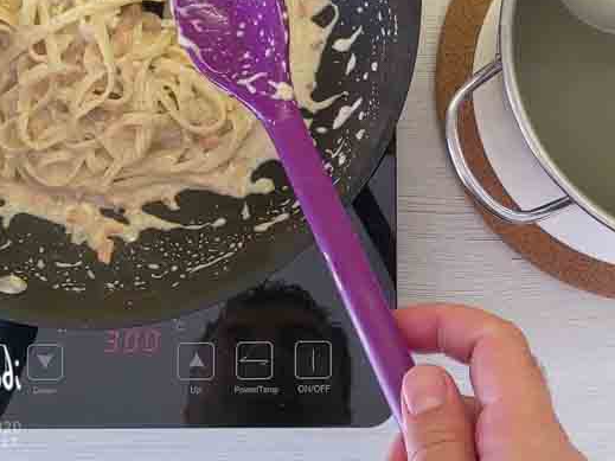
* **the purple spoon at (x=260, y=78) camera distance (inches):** 20
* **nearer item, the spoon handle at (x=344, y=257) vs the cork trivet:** spoon handle
